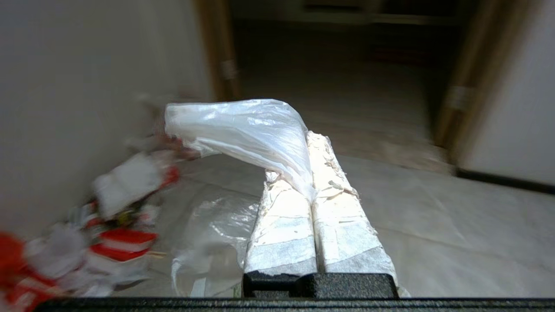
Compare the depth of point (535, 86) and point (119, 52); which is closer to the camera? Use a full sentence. Of point (535, 86) and point (119, 52), the one in front from the camera's view is point (535, 86).
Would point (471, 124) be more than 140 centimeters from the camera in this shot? No
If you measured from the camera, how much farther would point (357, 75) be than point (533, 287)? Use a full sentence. Point (357, 75) sits deeper in the scene than point (533, 287), by 117.5 centimeters.
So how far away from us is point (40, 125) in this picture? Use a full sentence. By my estimate, point (40, 125) is 89.1 centimeters from the camera.
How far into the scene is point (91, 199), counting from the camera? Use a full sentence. The estimated depth of point (91, 199) from the camera is 111.3 centimeters.
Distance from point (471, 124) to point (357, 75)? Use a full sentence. A straight line from point (357, 75) to point (471, 124) would be 105.1 centimeters long.
